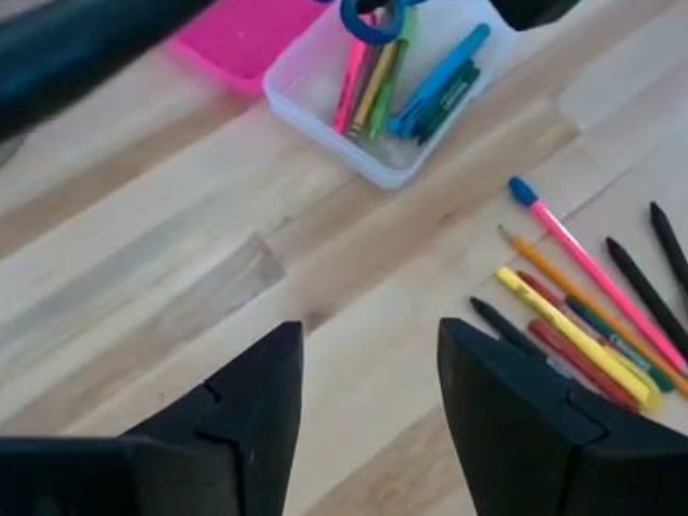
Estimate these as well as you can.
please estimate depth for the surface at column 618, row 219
38.9cm
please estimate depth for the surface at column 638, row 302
36.8cm
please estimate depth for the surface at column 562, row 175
39.9cm
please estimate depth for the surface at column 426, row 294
36.2cm
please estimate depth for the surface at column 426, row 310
35.8cm
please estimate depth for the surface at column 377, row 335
35.1cm
